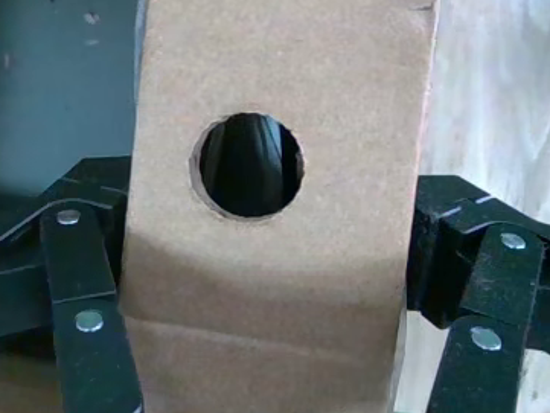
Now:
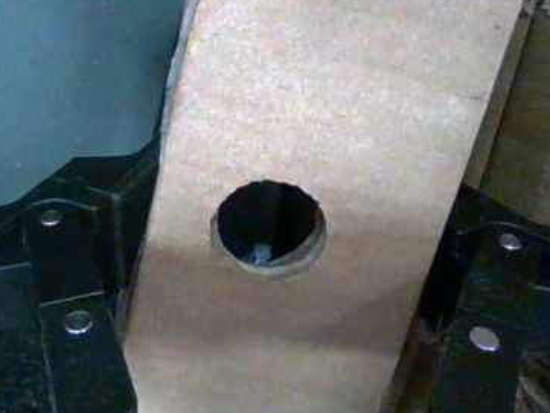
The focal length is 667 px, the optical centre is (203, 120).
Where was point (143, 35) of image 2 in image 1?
hidden
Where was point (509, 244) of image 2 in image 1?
on the gripper
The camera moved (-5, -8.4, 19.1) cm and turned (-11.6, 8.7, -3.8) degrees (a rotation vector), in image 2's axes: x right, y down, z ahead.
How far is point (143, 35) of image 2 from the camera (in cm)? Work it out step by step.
In image 1: hidden, so can't triangulate
Depth by eye: about 24.2 cm
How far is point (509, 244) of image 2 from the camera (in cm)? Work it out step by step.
In image 1: it moves with the camera, so can't triangulate
Depth by eye: about 11.1 cm
